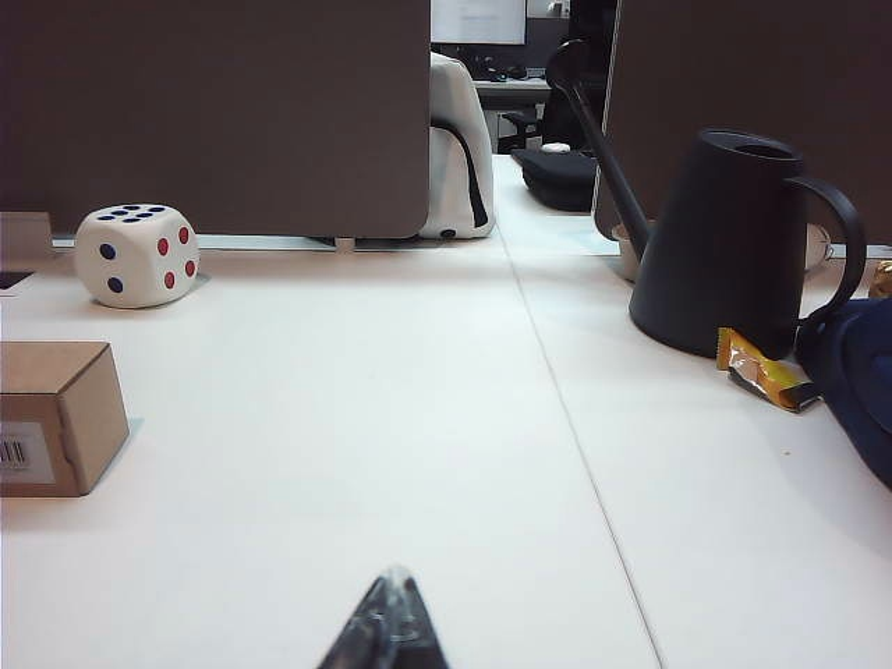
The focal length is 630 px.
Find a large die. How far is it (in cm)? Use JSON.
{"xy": [134, 254], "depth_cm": 57.3}
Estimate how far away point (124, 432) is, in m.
0.407
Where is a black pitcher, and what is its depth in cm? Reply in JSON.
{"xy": [732, 244], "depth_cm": 50.8}
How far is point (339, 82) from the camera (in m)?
0.678
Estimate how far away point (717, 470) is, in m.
0.398
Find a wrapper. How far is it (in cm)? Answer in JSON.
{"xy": [765, 368], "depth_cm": 48.9}
